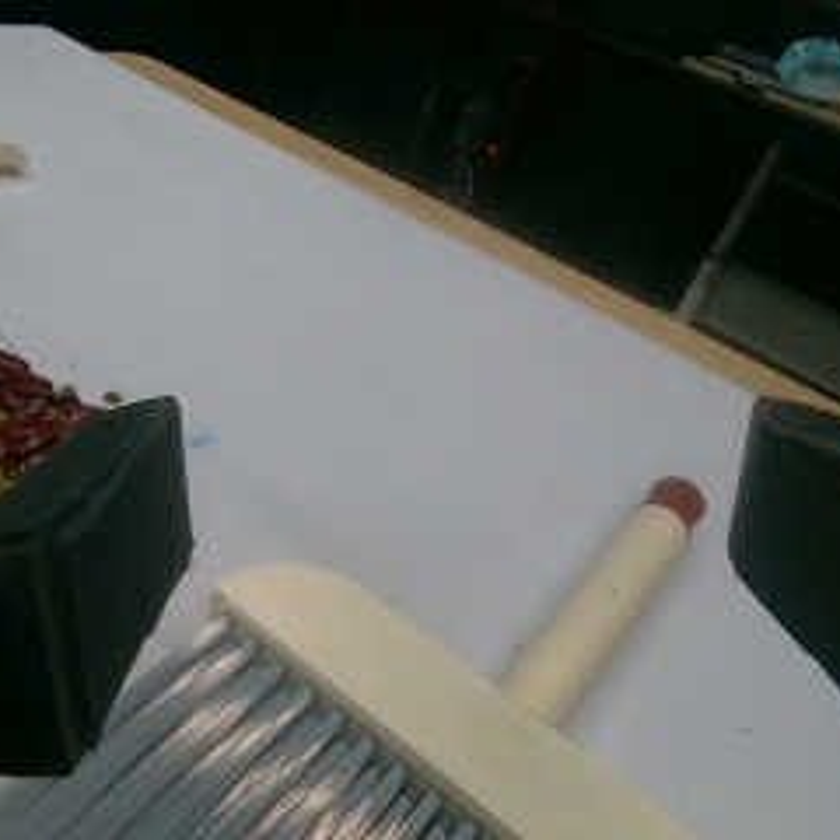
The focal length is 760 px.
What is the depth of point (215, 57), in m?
1.396
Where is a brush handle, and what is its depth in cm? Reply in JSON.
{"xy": [565, 656], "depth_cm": 23.2}
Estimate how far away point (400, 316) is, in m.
0.385
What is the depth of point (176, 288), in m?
0.351
